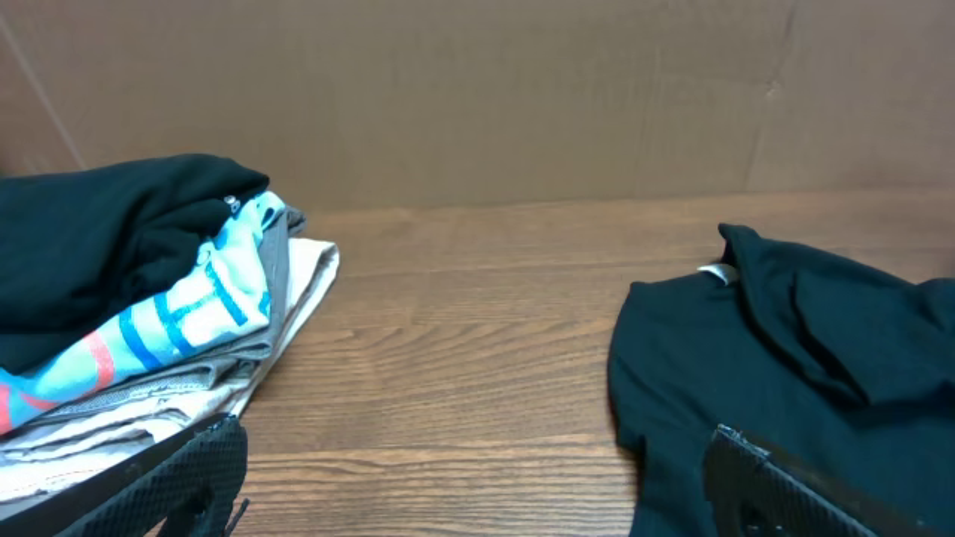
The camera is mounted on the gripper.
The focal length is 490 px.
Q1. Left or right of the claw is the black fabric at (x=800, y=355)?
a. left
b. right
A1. b

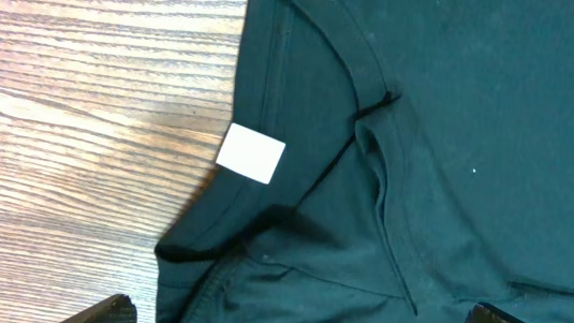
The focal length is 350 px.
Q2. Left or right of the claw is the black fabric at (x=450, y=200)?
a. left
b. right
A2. b

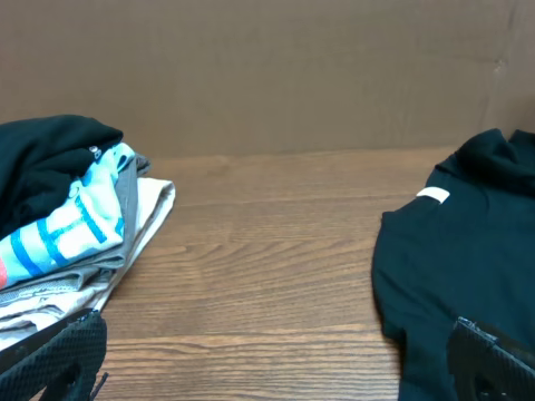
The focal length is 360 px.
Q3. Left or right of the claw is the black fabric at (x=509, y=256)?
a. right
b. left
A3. a

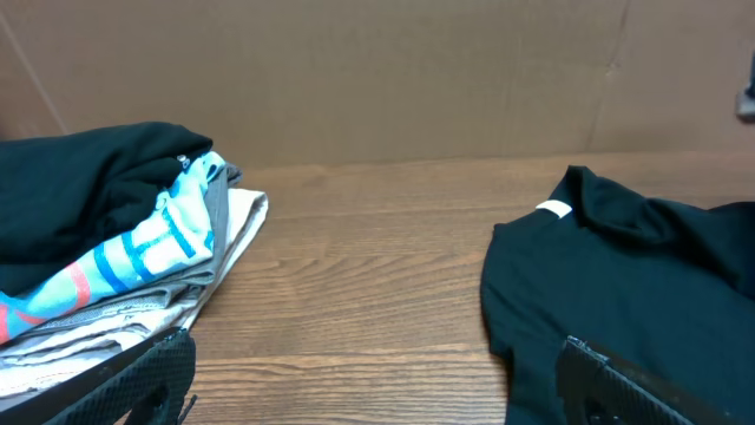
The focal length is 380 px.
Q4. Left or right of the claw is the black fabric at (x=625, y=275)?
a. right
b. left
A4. a

